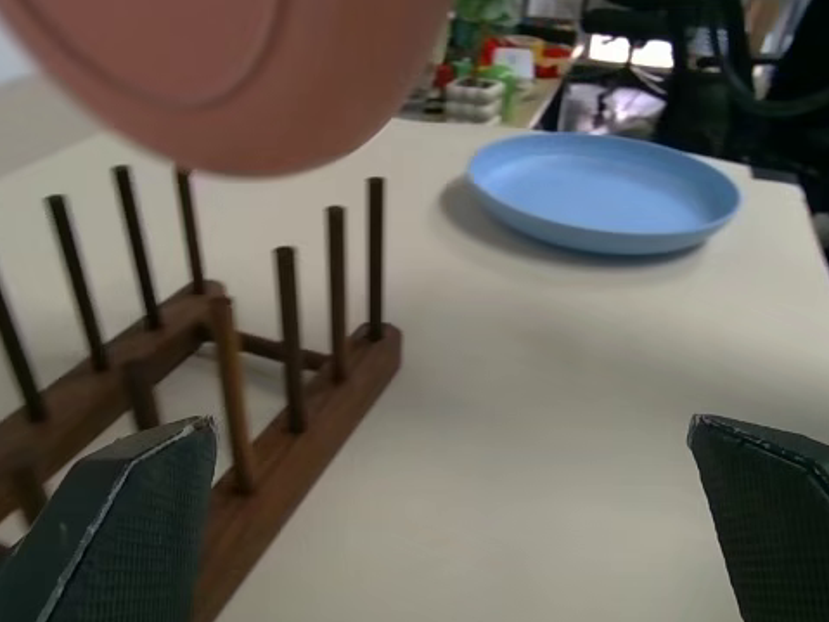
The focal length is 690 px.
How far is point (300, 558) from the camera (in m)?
0.241
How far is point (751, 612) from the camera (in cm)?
8.6
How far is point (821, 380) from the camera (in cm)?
34.2
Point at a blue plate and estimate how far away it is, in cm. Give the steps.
Position in the image: (601, 194)
Edge pixels: (470, 172), (731, 215)
Span in pixels = sqrt((731 - 470)^2 + (215 - 172)^2) = 265 px
Physical span ≈ 18.5 cm
Distance = focal length * physical span / span in pixels = 690 * 18.5 / 265 = 48.2 cm
